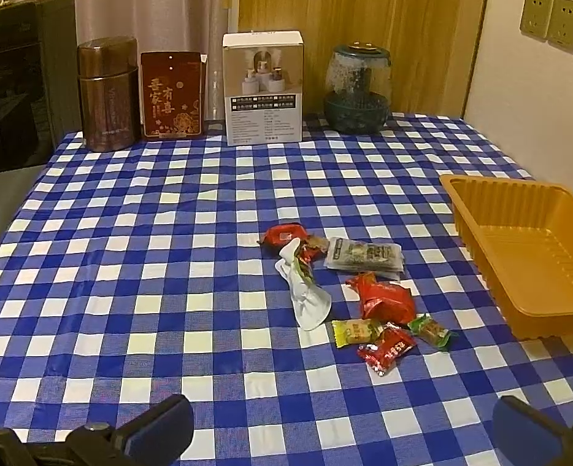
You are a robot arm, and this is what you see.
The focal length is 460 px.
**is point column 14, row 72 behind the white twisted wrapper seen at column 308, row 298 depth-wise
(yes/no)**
yes

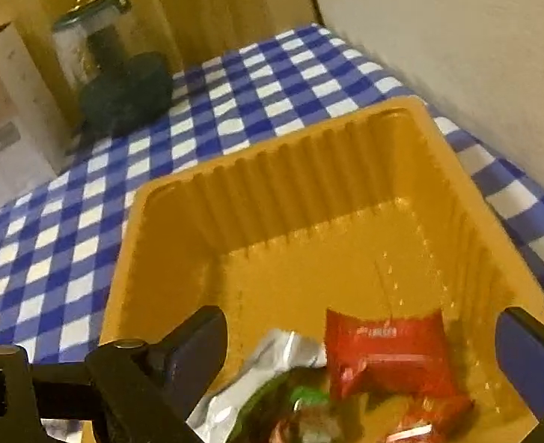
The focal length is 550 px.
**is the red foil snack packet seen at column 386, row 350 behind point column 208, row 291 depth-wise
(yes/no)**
no

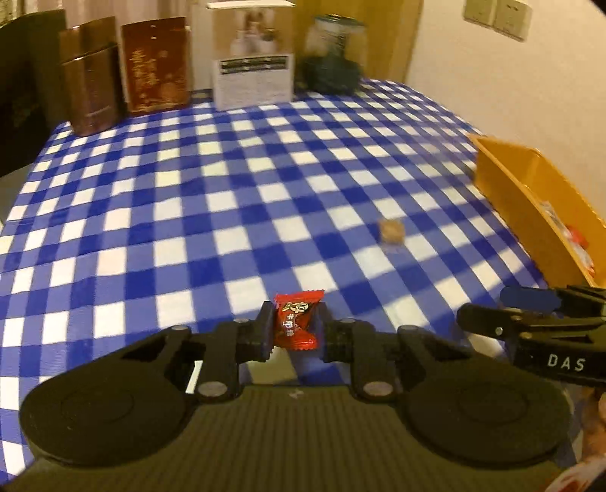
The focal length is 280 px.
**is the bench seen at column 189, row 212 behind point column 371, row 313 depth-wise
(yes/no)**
yes

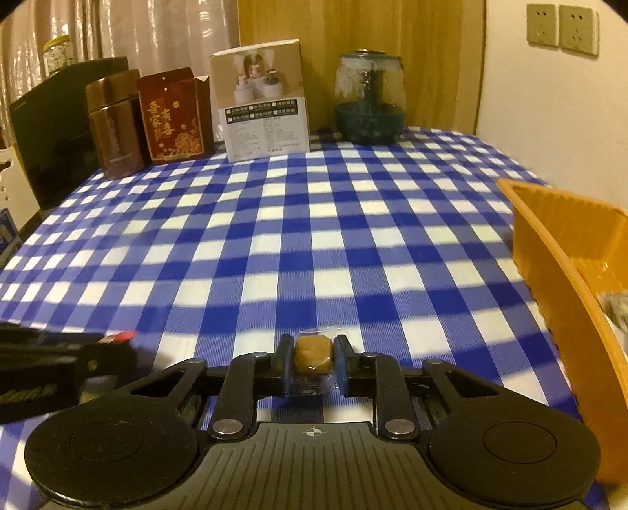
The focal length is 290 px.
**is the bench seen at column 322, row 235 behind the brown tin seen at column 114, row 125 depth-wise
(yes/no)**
no

